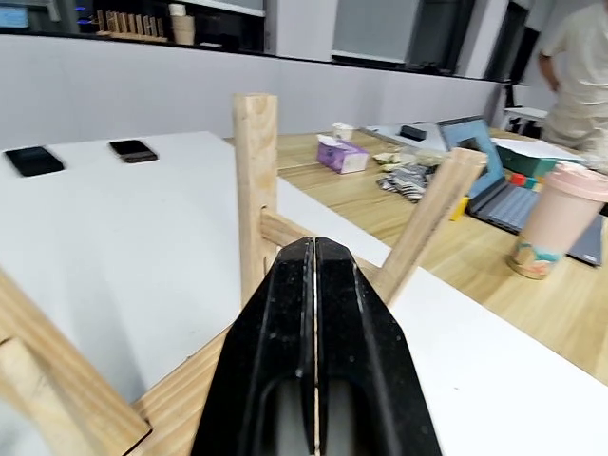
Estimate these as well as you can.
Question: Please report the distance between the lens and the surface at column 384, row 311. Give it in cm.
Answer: 6.4 centimetres

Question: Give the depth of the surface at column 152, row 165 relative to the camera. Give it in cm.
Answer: 63.4 centimetres

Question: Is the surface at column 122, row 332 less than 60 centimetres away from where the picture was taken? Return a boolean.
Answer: true

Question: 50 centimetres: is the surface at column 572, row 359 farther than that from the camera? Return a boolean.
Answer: false

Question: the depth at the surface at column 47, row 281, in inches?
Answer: 13.2 inches

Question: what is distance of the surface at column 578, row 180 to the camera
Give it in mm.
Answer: 384 millimetres

